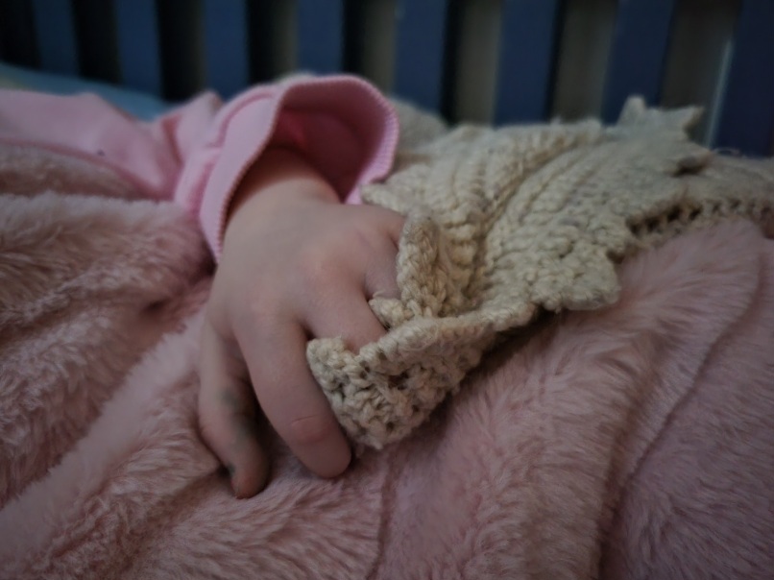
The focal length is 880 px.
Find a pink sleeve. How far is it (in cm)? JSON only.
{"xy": [298, 124], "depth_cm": 32.3}
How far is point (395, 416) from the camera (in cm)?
21.6
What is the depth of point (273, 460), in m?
0.239
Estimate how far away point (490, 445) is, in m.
0.221
